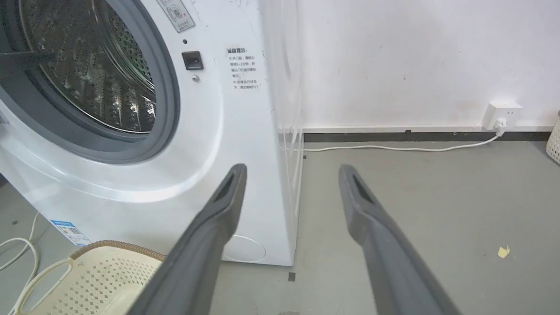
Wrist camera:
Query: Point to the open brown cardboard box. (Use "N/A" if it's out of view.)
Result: N/A
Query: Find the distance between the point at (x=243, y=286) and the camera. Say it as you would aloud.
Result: Fifty-four centimetres.
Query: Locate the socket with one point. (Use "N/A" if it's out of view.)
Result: (x=502, y=113)
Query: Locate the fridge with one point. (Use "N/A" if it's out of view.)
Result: N/A
